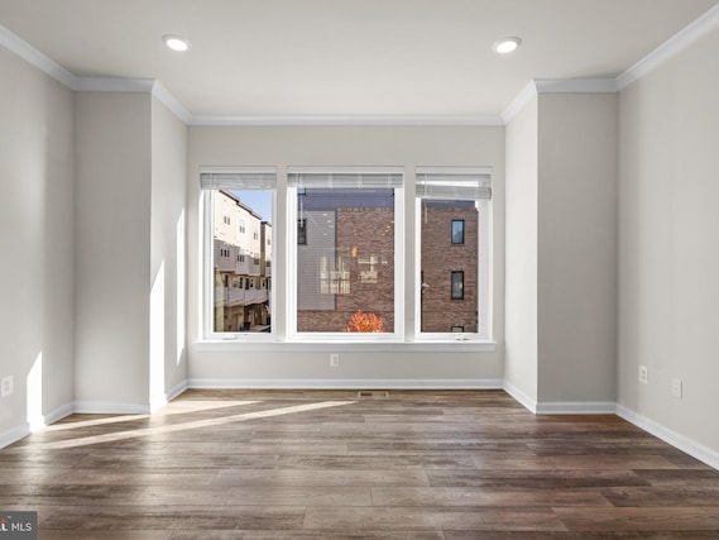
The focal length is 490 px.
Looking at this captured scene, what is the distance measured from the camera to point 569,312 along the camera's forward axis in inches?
155

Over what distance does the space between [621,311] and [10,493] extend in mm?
4145

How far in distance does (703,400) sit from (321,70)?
3328 mm

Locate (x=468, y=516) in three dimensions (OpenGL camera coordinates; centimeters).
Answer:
(50, -114, -228)

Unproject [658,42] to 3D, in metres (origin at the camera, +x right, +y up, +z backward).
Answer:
(1.96, 1.49, -3.25)

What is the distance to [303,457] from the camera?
297cm

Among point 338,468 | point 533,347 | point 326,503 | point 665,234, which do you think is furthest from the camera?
point 533,347

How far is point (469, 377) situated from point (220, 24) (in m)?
3.61

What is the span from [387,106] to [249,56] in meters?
1.41

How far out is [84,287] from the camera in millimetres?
3869

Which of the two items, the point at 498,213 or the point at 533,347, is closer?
the point at 533,347

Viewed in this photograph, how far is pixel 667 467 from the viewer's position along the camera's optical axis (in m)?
2.88

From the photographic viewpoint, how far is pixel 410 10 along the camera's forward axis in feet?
9.24

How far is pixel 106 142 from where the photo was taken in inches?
153

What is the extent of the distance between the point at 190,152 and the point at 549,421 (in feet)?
13.0

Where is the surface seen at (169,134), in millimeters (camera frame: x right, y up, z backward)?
(-1660, 1183, -4281)

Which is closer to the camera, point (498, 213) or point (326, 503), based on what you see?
point (326, 503)

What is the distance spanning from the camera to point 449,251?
193 inches

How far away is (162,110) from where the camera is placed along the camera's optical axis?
162 inches

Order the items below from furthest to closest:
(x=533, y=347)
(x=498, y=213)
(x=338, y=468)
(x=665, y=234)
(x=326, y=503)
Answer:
(x=498, y=213), (x=533, y=347), (x=665, y=234), (x=338, y=468), (x=326, y=503)

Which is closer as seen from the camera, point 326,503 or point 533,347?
point 326,503

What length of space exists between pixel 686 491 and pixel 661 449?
2.12 feet

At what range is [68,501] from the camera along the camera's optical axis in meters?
2.39
